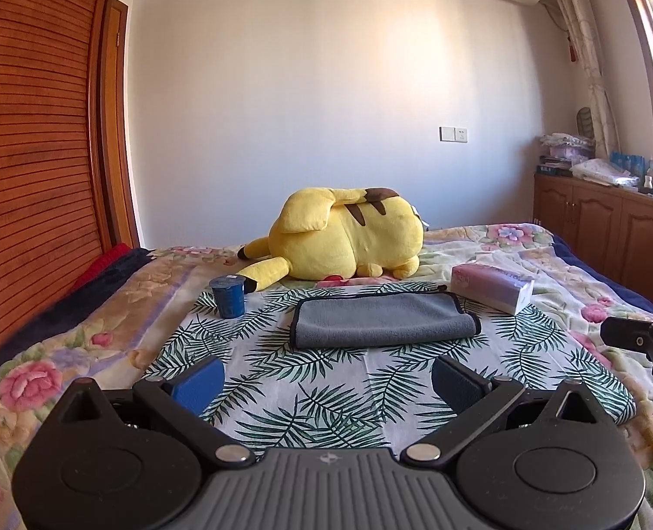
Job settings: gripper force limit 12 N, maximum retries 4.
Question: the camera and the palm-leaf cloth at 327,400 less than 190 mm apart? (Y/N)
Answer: N.

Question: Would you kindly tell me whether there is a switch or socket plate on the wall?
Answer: Yes, there is a white plate on the wall.

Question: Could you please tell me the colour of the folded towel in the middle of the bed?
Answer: The folded towel is grey with a darker edge.

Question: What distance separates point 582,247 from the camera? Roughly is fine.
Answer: Somewhere near 1288 mm.

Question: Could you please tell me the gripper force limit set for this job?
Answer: The gripper force limit is 12 N.

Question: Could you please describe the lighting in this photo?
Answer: Bright, soft indoor daylight.

